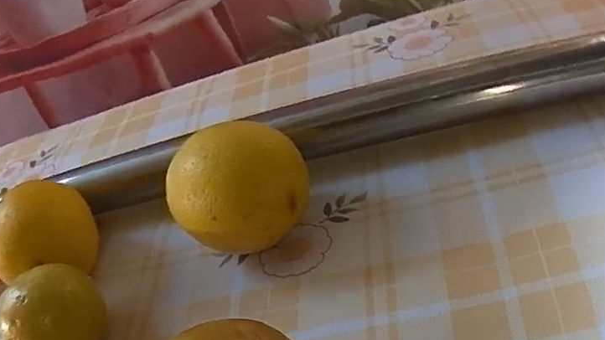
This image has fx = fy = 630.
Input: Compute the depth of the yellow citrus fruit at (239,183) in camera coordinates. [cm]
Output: 24 cm
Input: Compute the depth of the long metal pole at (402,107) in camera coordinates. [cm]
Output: 26 cm
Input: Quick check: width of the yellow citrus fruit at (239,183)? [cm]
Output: 6 cm
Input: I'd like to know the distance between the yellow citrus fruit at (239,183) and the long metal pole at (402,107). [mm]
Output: 85 mm
